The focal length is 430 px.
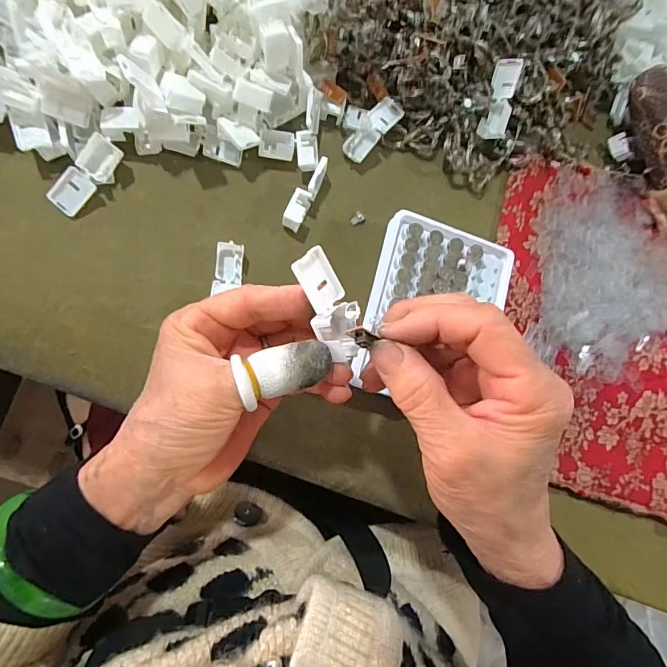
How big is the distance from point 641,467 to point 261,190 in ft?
1.191

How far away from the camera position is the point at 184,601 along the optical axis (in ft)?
0.895

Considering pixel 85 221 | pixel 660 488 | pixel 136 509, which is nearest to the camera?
pixel 136 509

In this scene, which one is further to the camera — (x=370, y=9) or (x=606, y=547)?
(x=606, y=547)

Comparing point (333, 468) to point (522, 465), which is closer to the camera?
point (522, 465)

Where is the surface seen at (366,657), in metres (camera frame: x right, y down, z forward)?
(0.016, 0.158, 0.207)

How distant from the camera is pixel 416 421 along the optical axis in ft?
0.596

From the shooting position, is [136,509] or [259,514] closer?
[136,509]

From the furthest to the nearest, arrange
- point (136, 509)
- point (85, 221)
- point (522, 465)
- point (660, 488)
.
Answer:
point (660, 488), point (85, 221), point (136, 509), point (522, 465)

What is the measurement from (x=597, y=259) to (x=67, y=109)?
1.328ft

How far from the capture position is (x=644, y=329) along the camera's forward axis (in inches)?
14.11

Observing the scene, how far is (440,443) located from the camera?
176 mm

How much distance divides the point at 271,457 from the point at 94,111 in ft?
0.848

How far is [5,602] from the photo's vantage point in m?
0.204

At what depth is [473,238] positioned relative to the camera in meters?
0.319

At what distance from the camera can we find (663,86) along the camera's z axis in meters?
0.358

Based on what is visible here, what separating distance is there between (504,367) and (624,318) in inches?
9.59

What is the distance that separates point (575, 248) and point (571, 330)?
0.225 ft

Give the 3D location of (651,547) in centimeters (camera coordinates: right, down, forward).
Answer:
(25.8, 17.4, 35.4)

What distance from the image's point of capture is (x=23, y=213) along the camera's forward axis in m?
0.279

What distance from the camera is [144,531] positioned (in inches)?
8.75

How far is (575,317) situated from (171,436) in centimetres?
31.3

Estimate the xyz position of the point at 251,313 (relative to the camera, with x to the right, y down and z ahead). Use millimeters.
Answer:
(-41, -10, 215)
